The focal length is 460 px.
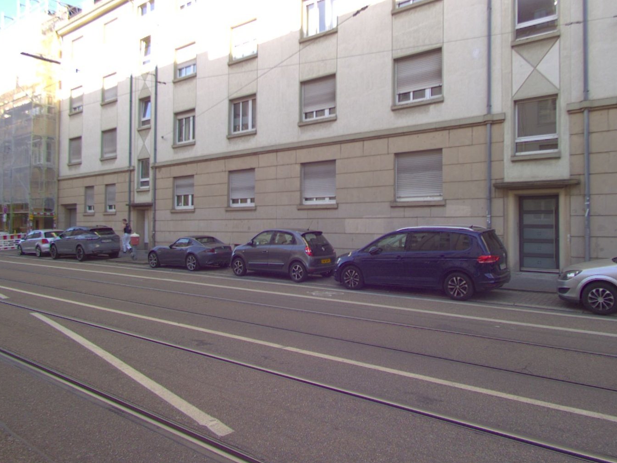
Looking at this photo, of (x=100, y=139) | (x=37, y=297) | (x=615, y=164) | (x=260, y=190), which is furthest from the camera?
(x=100, y=139)

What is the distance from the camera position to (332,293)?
441 inches

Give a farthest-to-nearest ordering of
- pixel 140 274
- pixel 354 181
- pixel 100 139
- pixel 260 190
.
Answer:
pixel 100 139 > pixel 260 190 > pixel 354 181 > pixel 140 274

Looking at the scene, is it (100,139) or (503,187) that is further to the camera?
(100,139)

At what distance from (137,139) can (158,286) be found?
16.0 m

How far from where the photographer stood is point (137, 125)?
2518cm

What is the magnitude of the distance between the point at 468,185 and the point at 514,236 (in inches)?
78.2

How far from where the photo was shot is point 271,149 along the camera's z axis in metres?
18.9

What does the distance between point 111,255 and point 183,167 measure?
5.40 m

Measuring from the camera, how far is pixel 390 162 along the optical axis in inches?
619

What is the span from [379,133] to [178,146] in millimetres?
11443

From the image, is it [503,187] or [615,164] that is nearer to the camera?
[615,164]

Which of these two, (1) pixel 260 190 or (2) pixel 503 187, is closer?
(2) pixel 503 187

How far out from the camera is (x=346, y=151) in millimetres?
16831

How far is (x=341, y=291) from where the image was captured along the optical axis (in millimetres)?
11716

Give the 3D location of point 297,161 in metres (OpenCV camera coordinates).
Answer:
(-0.42, -2.72, 18.16)

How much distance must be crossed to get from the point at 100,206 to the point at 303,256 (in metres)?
19.0

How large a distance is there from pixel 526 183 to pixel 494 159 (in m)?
1.28

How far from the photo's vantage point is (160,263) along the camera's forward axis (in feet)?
57.2

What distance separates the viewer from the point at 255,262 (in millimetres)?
14396

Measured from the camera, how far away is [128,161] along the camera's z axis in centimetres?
2566

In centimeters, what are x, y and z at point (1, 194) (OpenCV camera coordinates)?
(-2186, -258, 3193)

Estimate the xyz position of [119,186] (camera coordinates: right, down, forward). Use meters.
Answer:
(-10.94, -2.52, 26.10)
